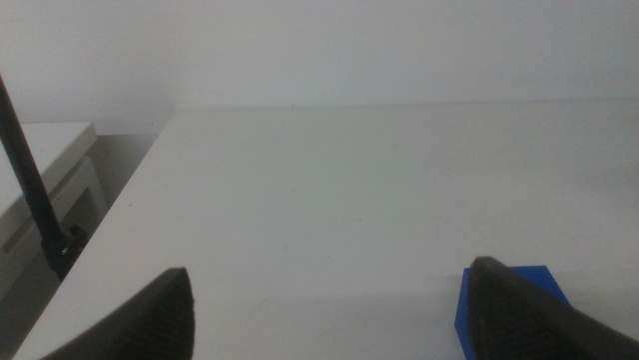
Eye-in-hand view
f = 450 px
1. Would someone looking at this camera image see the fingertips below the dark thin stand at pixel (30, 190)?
yes
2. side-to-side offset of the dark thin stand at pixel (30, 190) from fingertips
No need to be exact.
left by 10 inches
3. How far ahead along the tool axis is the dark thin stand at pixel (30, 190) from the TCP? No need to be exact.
approx. 11 inches
